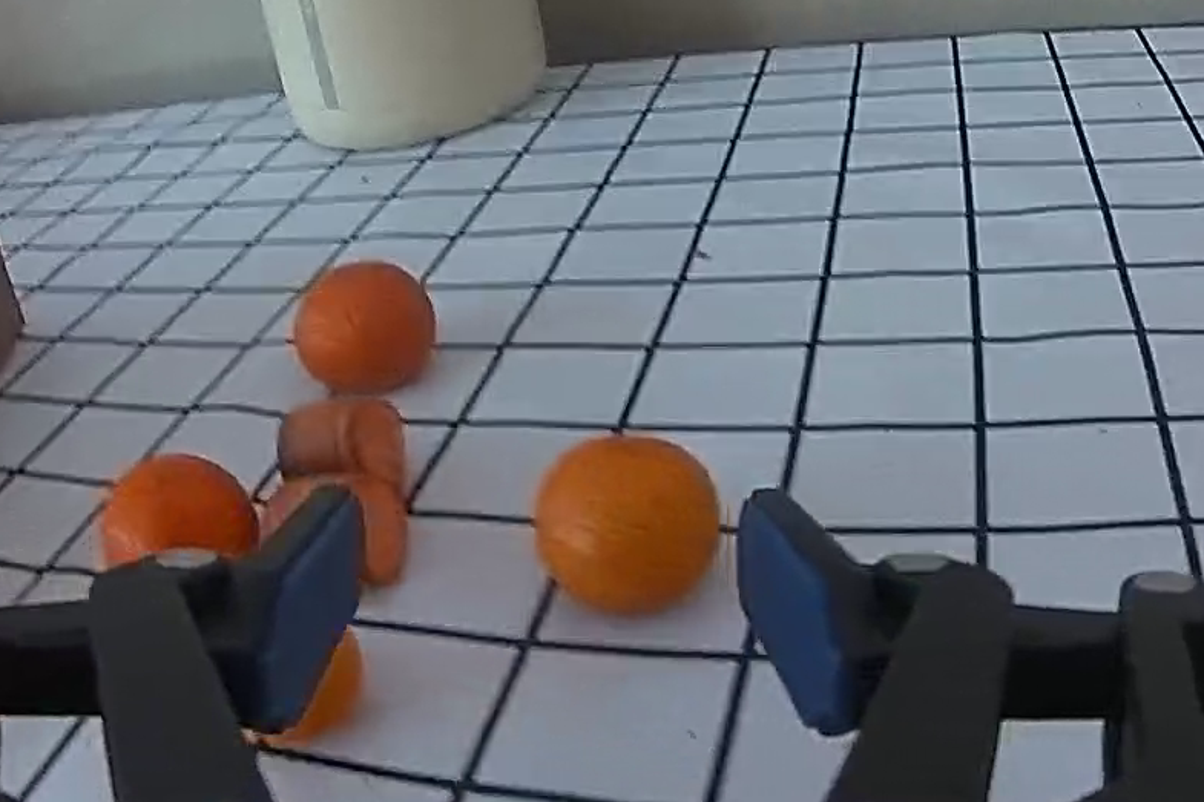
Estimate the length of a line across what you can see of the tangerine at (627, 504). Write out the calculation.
Actual size ≈ 3.7 cm
Edge pixels: (627, 436), (627, 614)
Size in pixels = 614 - 436 = 178 px
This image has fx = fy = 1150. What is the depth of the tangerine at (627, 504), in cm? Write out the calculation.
Distance from the camera = focal length * actual size / size in pixels = 1150 * 3.7 / 178 = 23.9 cm
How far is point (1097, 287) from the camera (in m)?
0.313
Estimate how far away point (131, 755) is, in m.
0.064
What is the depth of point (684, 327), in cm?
34.4
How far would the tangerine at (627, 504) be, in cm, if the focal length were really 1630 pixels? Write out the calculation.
Distance from the camera = focal length * actual size / size in pixels = 1630 * 3.7 / 178 = 33.9 cm
